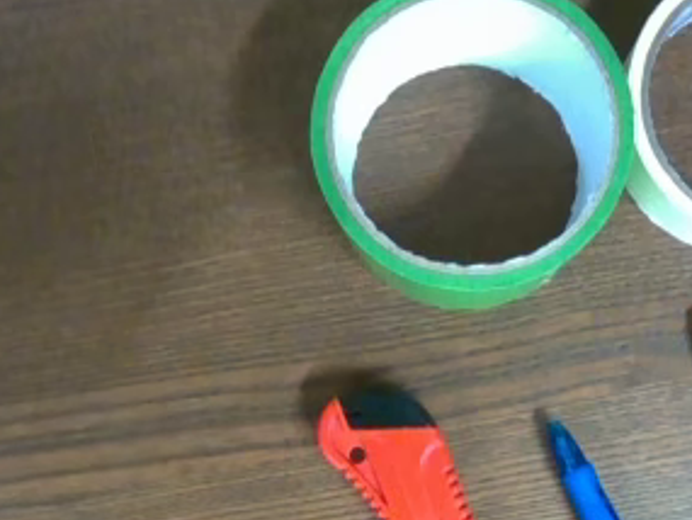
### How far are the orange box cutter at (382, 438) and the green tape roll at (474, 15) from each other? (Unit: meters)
0.130

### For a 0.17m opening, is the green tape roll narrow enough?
yep

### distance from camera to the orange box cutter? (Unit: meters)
0.251

